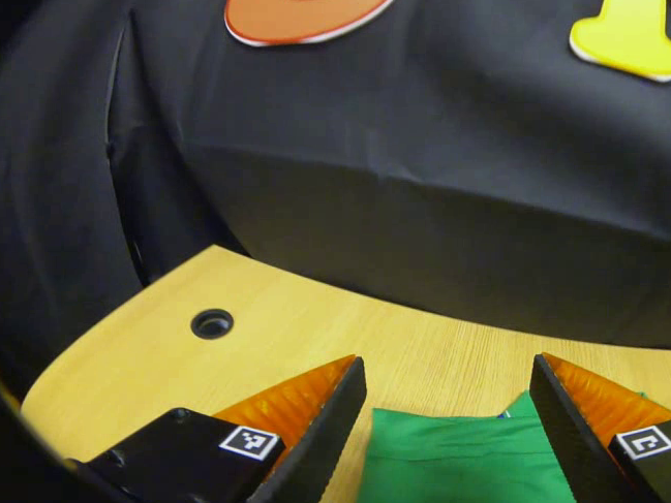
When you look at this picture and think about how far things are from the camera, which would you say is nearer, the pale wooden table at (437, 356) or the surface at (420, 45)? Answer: the surface at (420, 45)
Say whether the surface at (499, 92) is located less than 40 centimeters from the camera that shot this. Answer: yes
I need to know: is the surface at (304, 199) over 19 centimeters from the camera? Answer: yes
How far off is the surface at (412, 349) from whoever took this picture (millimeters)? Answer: approx. 326 millimeters
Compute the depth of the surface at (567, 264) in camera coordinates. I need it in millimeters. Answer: approx. 260 millimeters
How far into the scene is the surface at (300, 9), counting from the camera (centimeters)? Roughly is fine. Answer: approx. 29 centimeters
